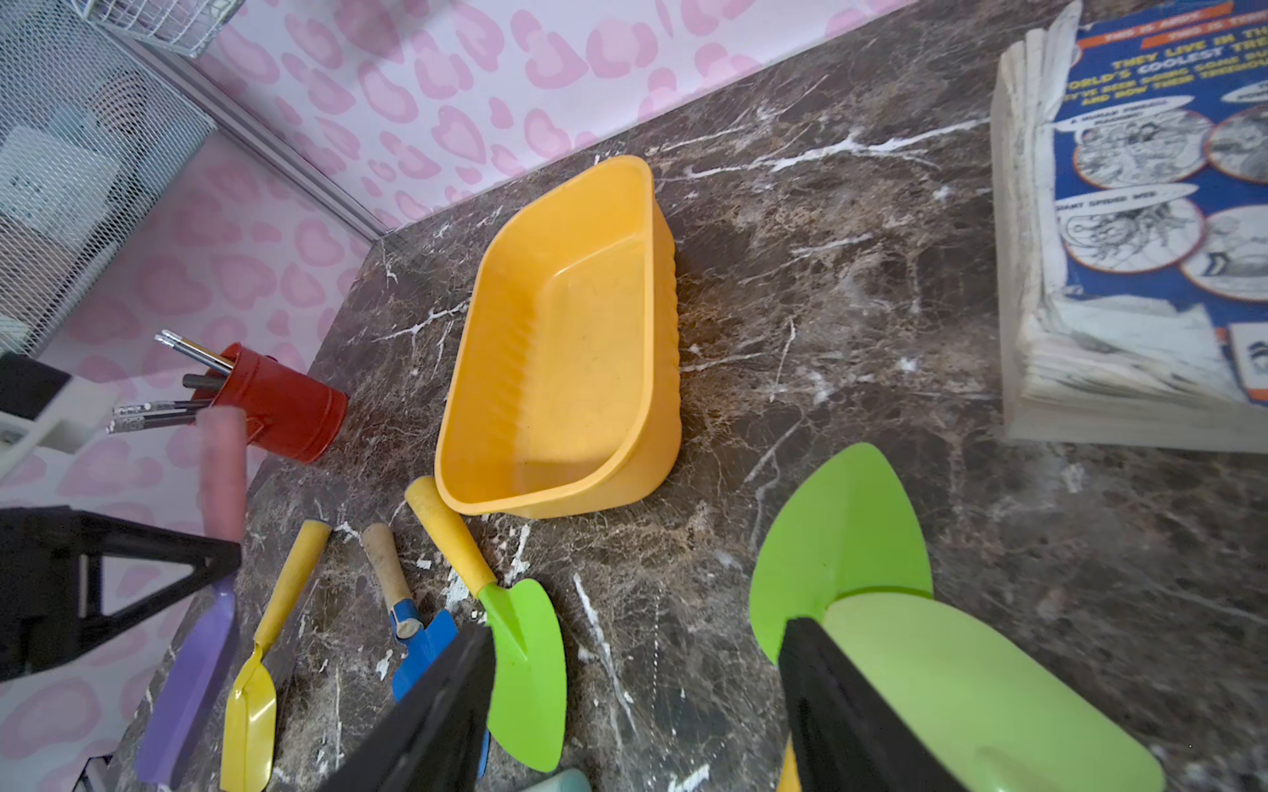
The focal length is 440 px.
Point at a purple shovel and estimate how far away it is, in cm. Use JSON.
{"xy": [195, 680], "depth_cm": 23.6}
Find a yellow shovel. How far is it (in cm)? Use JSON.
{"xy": [253, 697], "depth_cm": 36.5}
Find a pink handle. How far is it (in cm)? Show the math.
Position in the image: (222, 422)
Edges: (220, 406), (226, 539)
Apparent size = sqrt((226 - 220)**2 + (539 - 406)**2) = 133 px
Real size ~ 8.0 cm
Depth = focal length * real size / apparent size = 440 * 8.0 / 133 = 26.5 cm
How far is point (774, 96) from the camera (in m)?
0.371
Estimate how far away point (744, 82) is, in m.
0.400
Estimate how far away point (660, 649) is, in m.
0.236
